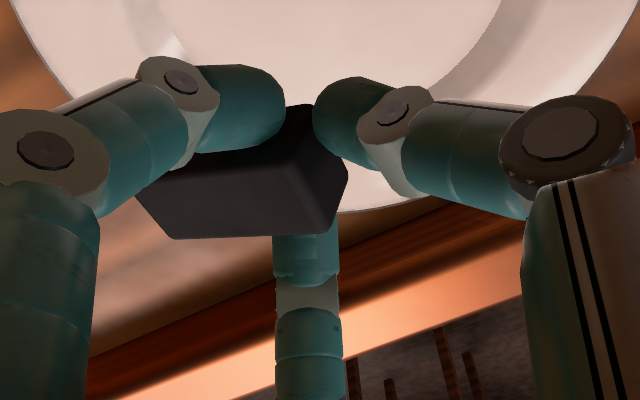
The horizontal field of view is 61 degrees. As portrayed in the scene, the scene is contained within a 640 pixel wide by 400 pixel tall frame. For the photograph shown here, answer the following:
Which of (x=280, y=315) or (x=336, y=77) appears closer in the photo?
(x=280, y=315)

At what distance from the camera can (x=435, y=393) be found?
2613mm

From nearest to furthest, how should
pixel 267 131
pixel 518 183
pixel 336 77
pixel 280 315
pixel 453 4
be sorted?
pixel 518 183, pixel 267 131, pixel 280 315, pixel 453 4, pixel 336 77

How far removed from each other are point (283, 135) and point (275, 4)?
13.5 centimetres

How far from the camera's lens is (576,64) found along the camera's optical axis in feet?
0.82

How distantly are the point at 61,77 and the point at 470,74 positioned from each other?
18.7 centimetres

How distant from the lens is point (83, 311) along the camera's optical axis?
0.07m

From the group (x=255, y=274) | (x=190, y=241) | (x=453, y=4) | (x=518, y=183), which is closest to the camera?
(x=518, y=183)

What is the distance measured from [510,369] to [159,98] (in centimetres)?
268.8

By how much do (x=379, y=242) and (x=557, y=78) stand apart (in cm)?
13.8

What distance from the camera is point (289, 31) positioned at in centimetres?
24.6

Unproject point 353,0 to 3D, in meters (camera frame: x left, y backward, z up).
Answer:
(-0.015, -0.238, 0.087)

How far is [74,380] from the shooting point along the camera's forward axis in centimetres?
6.0

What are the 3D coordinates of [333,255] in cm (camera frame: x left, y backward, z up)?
(-0.4, -14.5, -1.5)

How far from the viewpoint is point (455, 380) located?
1.91 m

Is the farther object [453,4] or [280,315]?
[453,4]

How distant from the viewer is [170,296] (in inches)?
14.74

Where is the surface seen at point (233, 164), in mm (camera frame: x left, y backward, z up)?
(20, -124, 8)

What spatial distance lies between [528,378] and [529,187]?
2.79 metres

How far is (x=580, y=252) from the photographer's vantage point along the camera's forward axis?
6.4cm

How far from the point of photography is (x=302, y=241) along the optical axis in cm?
14.2

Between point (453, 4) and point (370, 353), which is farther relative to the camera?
point (370, 353)

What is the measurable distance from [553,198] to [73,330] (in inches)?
2.42
